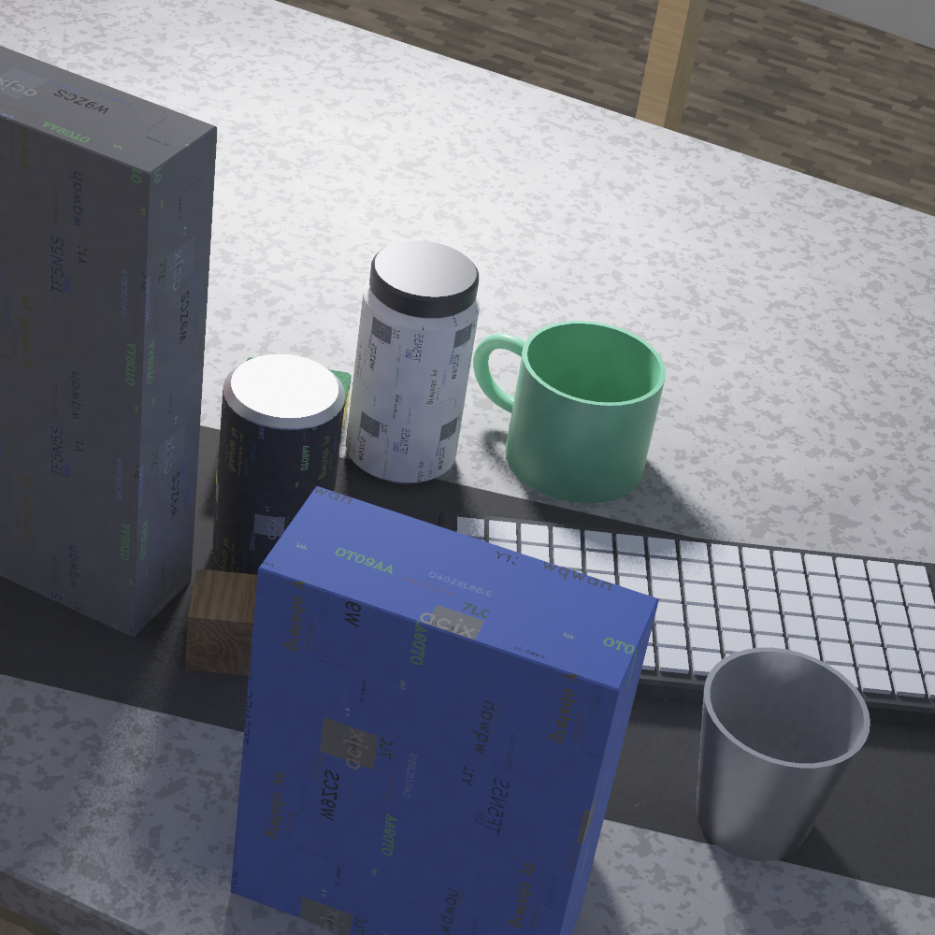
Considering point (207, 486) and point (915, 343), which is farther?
point (915, 343)

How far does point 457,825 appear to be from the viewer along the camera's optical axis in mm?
878

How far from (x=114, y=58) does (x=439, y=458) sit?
57.2cm

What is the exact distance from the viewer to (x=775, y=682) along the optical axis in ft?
3.378

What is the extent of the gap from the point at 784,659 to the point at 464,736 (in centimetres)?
24.2

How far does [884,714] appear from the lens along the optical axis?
3.624ft

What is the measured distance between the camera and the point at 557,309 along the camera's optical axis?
1.397 metres

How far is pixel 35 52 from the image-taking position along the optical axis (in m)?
1.594

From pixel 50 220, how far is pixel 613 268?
584mm

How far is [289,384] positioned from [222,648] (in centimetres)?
14.6

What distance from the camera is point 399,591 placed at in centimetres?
83.2

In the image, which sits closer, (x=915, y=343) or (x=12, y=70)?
(x=12, y=70)

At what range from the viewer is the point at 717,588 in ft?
3.792

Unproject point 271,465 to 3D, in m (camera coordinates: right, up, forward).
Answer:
(-0.105, 0.001, 1.071)

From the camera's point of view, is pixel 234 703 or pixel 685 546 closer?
pixel 234 703

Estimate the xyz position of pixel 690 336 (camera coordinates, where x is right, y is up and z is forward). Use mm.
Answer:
(155, 92, 1393)

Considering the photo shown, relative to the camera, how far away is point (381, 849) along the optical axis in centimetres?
90.4
